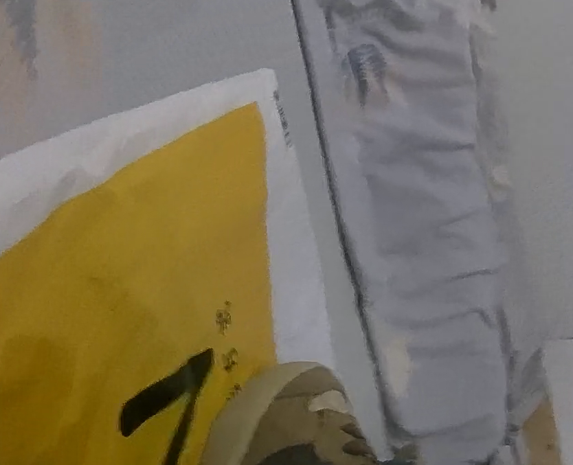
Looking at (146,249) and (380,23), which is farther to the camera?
(380,23)

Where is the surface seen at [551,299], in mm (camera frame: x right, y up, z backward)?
(834, -187, -1463)

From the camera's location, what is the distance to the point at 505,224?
114.3 centimetres

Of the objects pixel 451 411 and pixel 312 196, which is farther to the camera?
pixel 451 411

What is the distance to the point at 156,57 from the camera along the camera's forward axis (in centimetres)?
20.5

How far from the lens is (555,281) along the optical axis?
142.6 centimetres

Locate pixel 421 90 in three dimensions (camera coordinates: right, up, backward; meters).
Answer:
(0.191, 0.219, -0.730)

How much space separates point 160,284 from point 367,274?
0.481 metres

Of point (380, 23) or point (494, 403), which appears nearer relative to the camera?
point (380, 23)

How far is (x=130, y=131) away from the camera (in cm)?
13.7

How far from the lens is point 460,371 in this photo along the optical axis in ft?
2.916

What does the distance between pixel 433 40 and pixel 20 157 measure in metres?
0.715

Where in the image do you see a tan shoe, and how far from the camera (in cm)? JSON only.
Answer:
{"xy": [279, 441], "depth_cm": 20.6}

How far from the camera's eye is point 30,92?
13.1 cm

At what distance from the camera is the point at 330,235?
1.682ft

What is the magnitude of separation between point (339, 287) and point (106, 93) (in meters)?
0.404

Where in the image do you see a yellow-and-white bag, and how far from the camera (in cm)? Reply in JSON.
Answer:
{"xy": [93, 283], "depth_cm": 12.4}

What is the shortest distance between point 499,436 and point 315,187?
792 millimetres

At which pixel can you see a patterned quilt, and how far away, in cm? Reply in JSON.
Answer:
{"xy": [422, 180], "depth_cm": 77.0}

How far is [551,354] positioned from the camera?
1.486 metres
